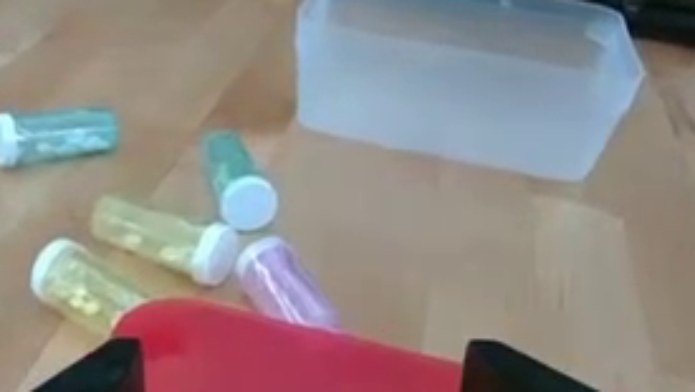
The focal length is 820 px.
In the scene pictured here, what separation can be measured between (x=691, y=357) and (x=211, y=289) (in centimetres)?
20.4

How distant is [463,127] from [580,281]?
115 mm

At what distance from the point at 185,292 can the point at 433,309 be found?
0.107 m

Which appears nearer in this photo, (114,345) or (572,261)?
(114,345)

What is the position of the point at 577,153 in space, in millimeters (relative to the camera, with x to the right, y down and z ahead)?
(123, -23, 472)

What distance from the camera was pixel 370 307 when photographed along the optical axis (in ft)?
1.161

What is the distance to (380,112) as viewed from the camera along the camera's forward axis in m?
0.473

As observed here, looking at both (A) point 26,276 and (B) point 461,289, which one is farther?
(B) point 461,289

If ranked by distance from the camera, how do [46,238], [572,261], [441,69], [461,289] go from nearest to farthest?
[46,238], [461,289], [572,261], [441,69]

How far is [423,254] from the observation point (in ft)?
1.297

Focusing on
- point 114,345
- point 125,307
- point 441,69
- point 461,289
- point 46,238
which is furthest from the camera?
point 441,69

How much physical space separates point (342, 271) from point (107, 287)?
110mm

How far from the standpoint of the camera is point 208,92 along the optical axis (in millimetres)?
511

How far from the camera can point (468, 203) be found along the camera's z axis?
0.443 meters

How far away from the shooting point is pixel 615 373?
345 mm

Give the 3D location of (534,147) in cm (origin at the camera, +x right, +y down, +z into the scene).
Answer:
(10.0, -2.6, 47.2)

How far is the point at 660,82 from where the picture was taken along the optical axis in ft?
2.114

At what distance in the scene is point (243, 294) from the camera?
0.344 m

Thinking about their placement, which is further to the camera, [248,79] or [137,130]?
[248,79]

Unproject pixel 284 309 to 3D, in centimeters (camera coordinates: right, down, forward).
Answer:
(-2.5, 4.4, 31.7)

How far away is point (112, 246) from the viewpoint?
35.6cm

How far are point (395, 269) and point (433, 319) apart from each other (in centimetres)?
3.7

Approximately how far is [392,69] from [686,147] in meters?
0.210
